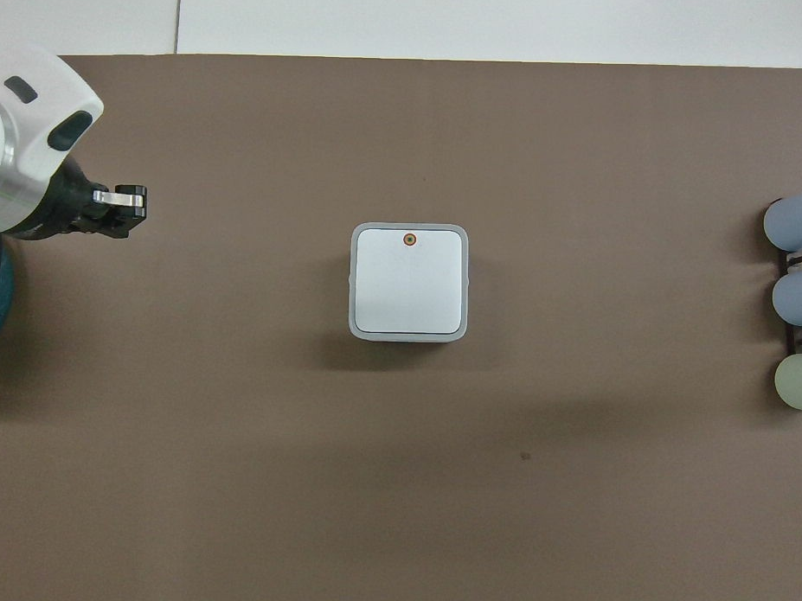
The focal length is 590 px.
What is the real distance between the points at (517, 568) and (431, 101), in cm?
70.1
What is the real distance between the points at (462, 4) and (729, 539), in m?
0.90
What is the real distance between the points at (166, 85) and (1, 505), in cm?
65.4
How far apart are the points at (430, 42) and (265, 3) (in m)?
0.27
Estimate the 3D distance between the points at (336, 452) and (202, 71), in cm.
62.0
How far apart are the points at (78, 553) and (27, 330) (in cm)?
32.3
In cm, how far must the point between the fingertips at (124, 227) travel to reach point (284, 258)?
31.6
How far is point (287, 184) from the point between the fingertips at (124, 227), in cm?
34.2
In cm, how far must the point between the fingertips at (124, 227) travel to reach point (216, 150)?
35.3
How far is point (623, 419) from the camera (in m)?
0.86
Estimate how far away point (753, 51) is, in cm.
93.8
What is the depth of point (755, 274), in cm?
89.1
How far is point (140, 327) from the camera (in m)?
0.86
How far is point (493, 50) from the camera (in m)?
0.94
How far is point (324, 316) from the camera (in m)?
0.87
